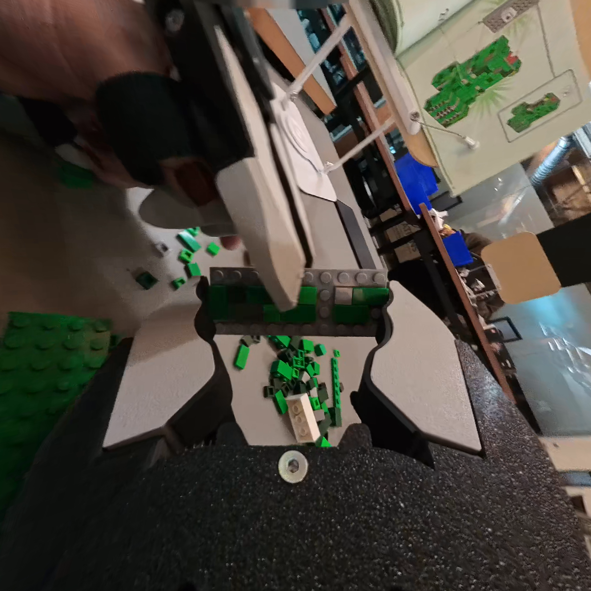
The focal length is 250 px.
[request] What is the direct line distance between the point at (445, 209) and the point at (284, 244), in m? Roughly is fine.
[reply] roughly 2.75m
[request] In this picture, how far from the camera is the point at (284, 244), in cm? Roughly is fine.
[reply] It's 9cm away.
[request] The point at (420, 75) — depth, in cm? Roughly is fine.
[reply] Around 32cm.
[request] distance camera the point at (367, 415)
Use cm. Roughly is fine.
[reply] The camera is 7cm from the point at (367, 415).
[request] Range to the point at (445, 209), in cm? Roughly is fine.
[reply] The point at (445, 209) sits about 232cm away.
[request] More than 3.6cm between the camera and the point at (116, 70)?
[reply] yes
